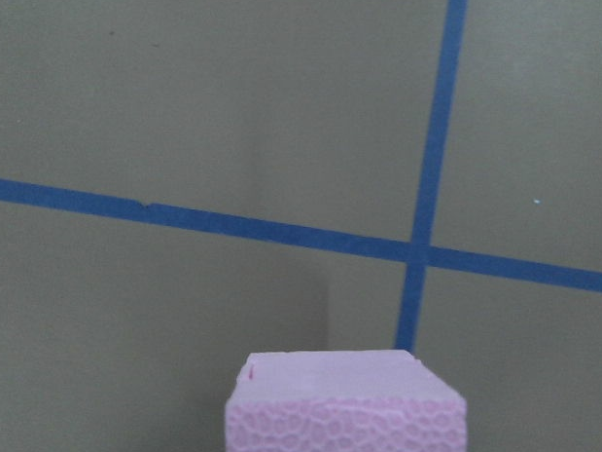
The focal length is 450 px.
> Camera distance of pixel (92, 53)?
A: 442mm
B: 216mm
B
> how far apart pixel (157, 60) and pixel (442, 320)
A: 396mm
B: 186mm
B
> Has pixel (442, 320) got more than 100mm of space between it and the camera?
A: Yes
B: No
A
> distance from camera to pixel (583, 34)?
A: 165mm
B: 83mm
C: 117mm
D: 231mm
D
